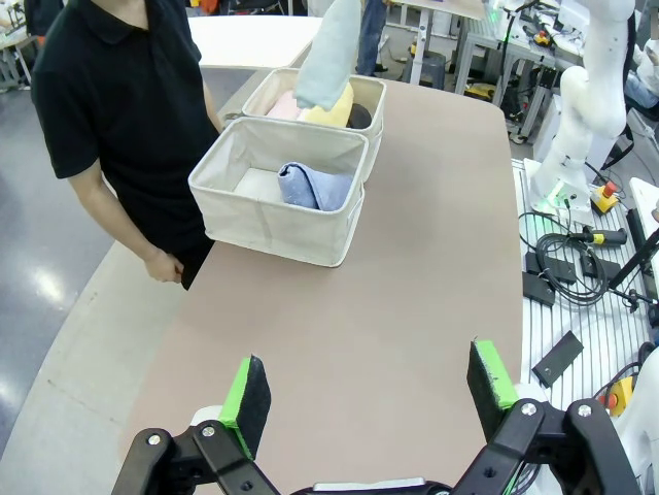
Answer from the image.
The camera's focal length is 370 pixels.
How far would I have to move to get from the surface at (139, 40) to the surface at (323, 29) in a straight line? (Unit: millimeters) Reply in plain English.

342 millimeters or so.

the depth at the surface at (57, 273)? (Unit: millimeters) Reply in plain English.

Somewhere near 1648 millimeters.

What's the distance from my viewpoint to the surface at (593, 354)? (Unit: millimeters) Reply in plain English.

The surface at (593, 354) sits about 712 millimeters away.

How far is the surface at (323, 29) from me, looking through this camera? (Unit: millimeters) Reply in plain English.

I'd say 523 millimeters.

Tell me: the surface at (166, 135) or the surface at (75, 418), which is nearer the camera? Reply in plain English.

Pretty sure it's the surface at (166, 135).

